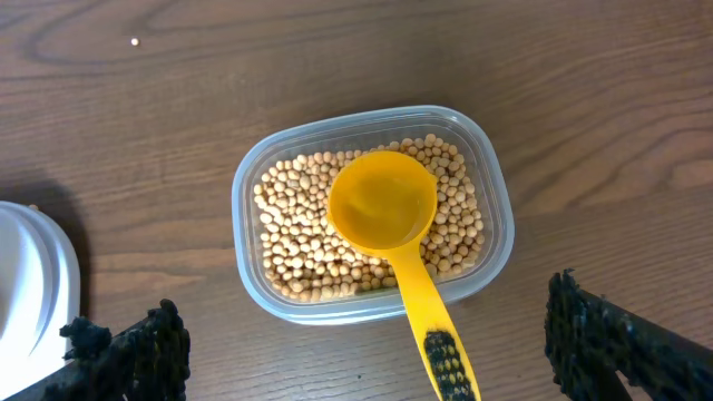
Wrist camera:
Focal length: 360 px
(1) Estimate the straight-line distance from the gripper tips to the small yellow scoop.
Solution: 5.7 inches
